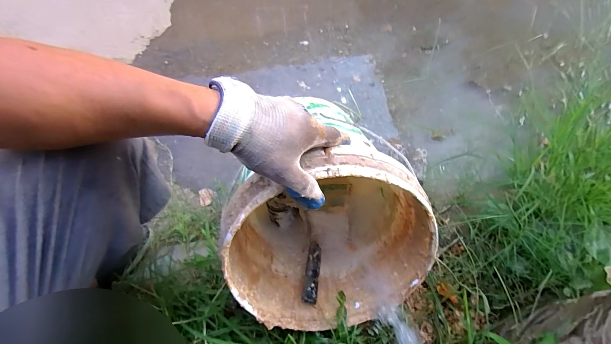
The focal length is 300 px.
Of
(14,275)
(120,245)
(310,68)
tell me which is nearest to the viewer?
(14,275)

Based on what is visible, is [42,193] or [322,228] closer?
[42,193]

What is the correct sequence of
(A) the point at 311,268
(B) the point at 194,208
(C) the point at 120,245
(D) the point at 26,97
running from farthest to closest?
(B) the point at 194,208, (A) the point at 311,268, (C) the point at 120,245, (D) the point at 26,97

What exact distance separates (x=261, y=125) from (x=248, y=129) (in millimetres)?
14

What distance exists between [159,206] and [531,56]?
106.3 centimetres

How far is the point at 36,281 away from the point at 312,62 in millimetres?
854

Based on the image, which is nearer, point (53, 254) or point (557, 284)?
point (53, 254)

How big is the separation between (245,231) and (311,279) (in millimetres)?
138

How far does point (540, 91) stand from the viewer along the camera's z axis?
85.9 cm

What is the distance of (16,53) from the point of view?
245 millimetres

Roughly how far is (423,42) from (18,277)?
106.7 centimetres

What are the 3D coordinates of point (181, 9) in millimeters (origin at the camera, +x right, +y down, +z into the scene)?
(-448, -586, 1099)

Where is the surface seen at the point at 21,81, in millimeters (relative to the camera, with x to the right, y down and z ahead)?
(-225, -72, 241)

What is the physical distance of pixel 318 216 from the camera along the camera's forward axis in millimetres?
550

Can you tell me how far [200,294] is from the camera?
567mm

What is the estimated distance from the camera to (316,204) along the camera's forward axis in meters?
0.338

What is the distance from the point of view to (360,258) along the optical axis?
22.52 inches

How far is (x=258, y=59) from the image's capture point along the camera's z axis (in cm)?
100.8

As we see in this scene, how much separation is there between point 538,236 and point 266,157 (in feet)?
1.708

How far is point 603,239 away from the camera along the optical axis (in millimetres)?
496

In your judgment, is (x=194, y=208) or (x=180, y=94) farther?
(x=194, y=208)

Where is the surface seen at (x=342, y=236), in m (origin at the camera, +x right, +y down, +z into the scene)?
(0.069, 0.121, 0.572)

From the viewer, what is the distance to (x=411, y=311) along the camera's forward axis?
559 millimetres
